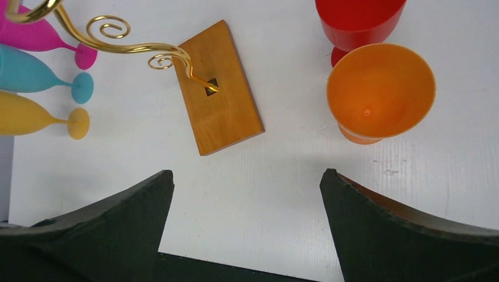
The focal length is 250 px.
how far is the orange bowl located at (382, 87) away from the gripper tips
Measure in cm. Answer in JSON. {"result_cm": 20.4}
